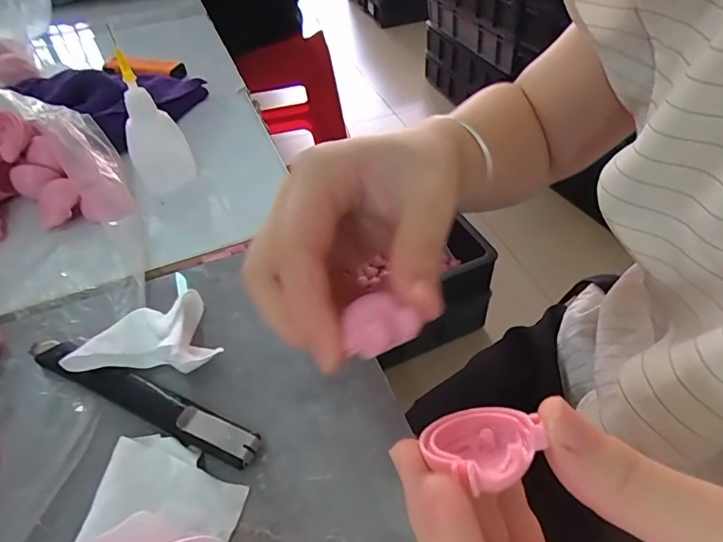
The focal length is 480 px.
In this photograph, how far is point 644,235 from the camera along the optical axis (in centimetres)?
23.8

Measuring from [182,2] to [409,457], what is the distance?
29.44 inches

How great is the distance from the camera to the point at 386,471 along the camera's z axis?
195mm

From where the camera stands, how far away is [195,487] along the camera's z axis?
190 mm

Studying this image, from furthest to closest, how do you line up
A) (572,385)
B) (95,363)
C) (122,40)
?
(122,40), (572,385), (95,363)

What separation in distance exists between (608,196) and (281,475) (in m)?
0.207

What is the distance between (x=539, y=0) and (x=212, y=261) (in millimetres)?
1436

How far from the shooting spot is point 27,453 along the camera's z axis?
208mm

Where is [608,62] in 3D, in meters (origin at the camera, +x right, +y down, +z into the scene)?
(0.139, -0.118, 0.273)

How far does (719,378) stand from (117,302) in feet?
0.911

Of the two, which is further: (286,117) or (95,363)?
(286,117)

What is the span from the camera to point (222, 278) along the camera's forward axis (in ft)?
0.894

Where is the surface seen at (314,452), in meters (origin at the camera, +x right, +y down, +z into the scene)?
(-0.019, 0.076, 0.202)

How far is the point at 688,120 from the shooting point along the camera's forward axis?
0.204 m

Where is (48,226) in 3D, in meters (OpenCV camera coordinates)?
(-0.194, -0.028, 0.300)

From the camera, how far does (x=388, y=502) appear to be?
0.187m

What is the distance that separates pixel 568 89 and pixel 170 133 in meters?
0.269

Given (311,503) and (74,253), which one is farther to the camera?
(74,253)

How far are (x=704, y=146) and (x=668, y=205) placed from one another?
0.098 feet

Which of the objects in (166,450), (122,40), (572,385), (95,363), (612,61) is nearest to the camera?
(166,450)

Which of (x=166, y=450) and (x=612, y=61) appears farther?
(x=612, y=61)

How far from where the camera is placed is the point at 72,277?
27.6 cm

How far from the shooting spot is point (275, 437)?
0.679 feet
